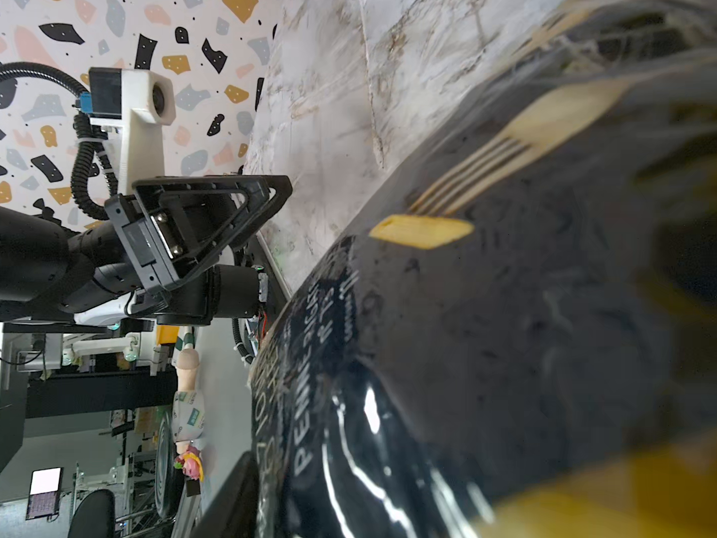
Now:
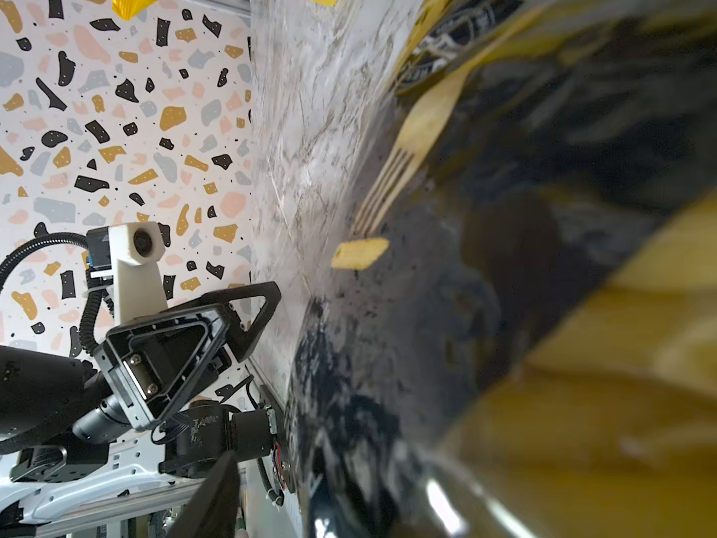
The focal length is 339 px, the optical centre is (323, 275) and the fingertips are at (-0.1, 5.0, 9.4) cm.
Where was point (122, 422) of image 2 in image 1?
[111, 288]
